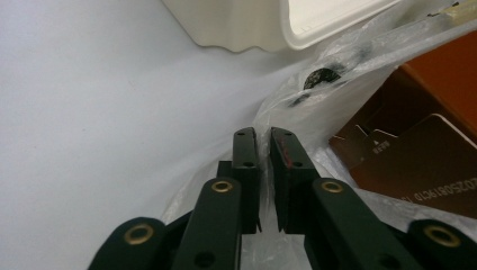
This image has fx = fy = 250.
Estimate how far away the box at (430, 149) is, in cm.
7.8
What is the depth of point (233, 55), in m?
0.14
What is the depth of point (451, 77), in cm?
7.2
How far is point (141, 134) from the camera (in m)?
0.12
